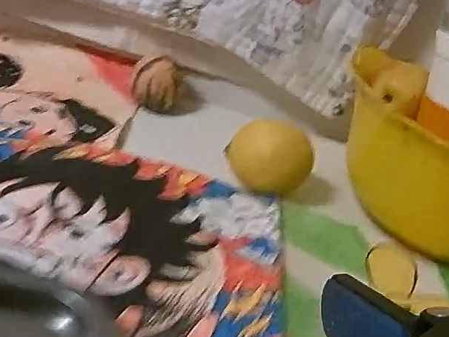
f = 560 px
From the camera's point of view, does the yellow bowl @ 447,205 need to move closer or farther to get to the striped walnut-like fruit @ 157,82?
farther

So if the striped walnut-like fruit @ 157,82 were to go to where the loose lemon @ 270,153 is, what's that move in the camera's left/right, up/down and forward/back?
right: 77 millimetres, down: 60 millimetres and back: 98 millimetres

In the photo, is the striped walnut-like fruit @ 157,82 right or left of the yellow bowl @ 447,205?
left

To get the yellow bowl @ 447,205 to the striped walnut-like fruit @ 157,82, which way does it have to go in the frame: down or up?
up

Can you tell me if the loose lemon is too wide for a gripper that opens to 33 millimetres? Answer yes or no.
yes

